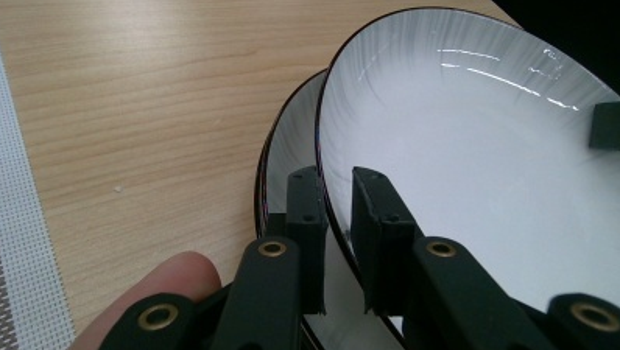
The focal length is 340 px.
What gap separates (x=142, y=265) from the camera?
12.7 cm

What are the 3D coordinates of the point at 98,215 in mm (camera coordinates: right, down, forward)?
(-84, 16, 132)

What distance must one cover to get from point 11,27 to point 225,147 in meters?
0.12

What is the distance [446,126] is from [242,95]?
113 millimetres

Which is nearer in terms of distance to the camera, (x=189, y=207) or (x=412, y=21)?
(x=189, y=207)

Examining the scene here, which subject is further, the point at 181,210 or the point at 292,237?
the point at 181,210

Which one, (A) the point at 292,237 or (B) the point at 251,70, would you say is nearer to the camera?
(A) the point at 292,237

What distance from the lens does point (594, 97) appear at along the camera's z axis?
0.17 metres

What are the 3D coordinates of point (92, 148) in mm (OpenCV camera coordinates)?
(-96, -12, 146)

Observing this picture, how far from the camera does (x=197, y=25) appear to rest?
21.3 cm

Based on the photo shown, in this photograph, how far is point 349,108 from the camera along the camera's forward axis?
151 mm

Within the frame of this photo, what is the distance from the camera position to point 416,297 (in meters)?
0.07

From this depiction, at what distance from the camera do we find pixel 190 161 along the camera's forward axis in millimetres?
159

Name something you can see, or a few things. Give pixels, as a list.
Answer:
- person (169, 277)

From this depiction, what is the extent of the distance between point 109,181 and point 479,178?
0.17 m

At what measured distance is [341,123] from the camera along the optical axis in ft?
0.47

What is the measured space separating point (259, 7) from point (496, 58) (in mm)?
162

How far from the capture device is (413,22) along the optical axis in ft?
0.57
